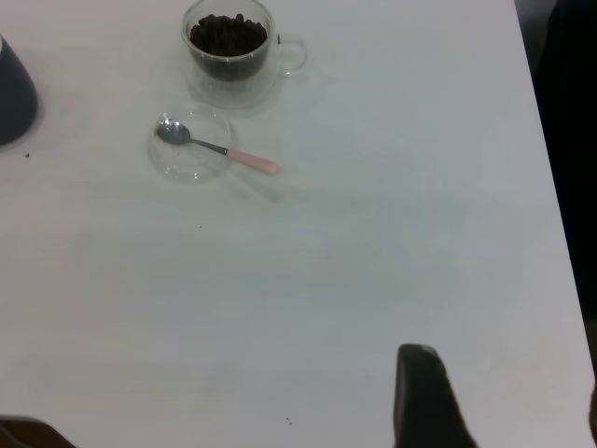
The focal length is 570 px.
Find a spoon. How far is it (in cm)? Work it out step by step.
Position in the image: (171, 131)
Edges: (158, 126), (271, 174)
Span in pixels = √((271 - 158)² + (174 - 126)²) = 123 px
Physical span ≈ 12.2 cm
Distance from the camera = focal length · physical span / span in pixels = 570 · 12.2 / 123 = 56.5 cm
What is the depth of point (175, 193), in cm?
52.4
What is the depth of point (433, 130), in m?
0.574
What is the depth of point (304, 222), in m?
0.517
